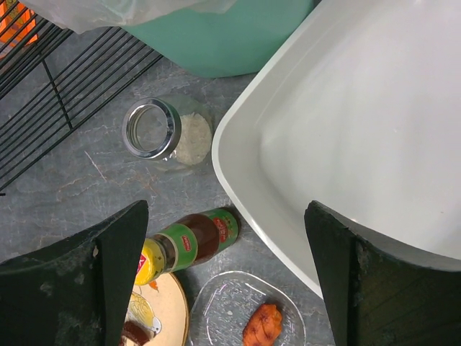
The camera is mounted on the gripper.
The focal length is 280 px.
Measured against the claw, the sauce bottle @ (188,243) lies left.
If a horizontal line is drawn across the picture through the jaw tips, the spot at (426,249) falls below it.
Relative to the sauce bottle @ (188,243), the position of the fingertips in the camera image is higher.
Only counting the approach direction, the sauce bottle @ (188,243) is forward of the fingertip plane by 31 mm.
